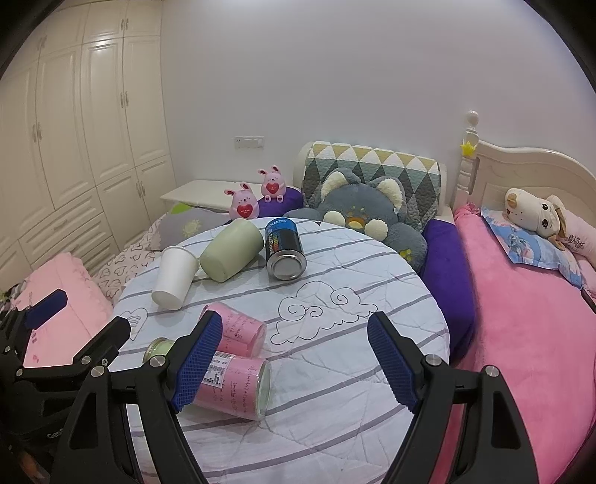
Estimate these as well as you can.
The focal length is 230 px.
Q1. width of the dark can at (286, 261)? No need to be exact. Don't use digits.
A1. Six centimetres.

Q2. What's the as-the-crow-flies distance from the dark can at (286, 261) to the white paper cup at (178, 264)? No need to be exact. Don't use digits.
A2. Seventeen centimetres.

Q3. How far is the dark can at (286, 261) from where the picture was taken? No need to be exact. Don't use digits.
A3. Thirty-six centimetres.

